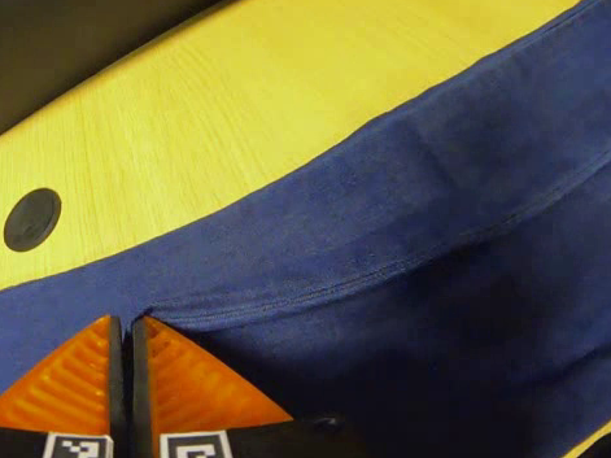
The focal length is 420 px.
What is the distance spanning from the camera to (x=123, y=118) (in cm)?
25.9

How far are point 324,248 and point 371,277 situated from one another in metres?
0.02

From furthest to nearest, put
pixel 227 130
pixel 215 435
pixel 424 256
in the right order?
pixel 227 130 > pixel 424 256 > pixel 215 435

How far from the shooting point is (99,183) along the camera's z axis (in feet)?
0.77

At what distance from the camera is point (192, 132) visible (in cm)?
23.6

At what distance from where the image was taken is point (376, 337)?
0.490 ft

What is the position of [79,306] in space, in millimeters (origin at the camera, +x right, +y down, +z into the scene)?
(-108, 49, 184)

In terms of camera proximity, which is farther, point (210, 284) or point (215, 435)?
point (210, 284)

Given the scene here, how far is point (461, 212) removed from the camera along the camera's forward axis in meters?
0.16

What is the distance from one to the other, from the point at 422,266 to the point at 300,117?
0.386ft

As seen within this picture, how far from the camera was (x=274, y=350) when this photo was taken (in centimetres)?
15.5

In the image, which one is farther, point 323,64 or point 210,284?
point 323,64

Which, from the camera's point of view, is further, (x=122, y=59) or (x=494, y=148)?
(x=122, y=59)

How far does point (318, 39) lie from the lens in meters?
0.25

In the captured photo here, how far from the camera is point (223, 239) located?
186 mm

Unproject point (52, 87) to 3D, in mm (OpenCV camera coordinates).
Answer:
(-209, -134, 282)

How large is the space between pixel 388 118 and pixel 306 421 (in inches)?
6.00

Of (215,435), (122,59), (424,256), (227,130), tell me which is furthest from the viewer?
(122,59)

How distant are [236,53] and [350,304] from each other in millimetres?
209

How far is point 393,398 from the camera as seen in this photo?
0.450ft

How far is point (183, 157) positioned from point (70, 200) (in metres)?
0.08

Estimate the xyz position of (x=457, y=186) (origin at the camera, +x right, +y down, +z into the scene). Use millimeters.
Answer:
(66, -16, 168)

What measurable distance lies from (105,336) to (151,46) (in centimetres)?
28.3
